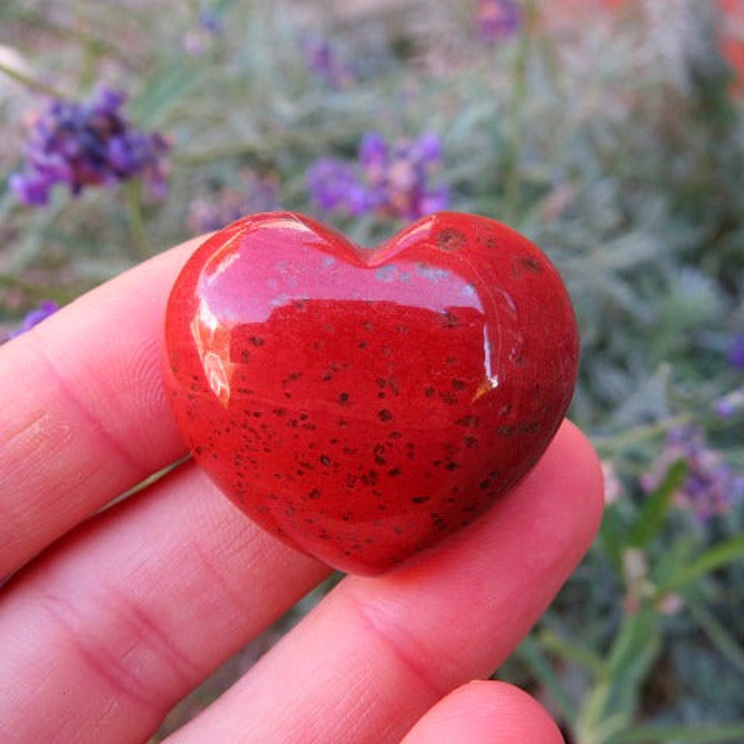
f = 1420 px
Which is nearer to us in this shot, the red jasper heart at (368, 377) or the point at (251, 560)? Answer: the red jasper heart at (368, 377)
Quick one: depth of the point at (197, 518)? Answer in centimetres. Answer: about 18.3 centimetres
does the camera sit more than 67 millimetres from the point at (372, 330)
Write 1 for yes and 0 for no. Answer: 1
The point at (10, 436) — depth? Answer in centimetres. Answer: about 17.5 centimetres
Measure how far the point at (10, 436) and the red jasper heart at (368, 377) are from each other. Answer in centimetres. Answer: about 5.1 centimetres
